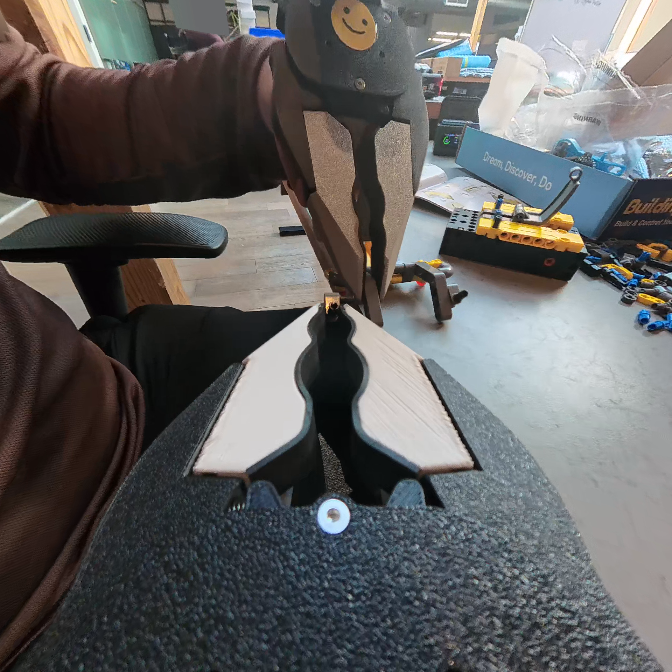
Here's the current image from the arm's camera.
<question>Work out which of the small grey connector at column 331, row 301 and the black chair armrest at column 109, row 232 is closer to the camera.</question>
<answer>The small grey connector.</answer>
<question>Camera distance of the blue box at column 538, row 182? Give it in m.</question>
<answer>0.339 m.</answer>
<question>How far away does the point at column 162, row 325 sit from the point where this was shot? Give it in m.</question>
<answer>0.319 m.</answer>
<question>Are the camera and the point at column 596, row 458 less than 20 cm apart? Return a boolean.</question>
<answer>True</answer>
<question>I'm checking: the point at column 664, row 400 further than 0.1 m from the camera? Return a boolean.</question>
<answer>True</answer>
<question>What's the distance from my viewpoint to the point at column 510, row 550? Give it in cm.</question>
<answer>4.8 cm.</answer>
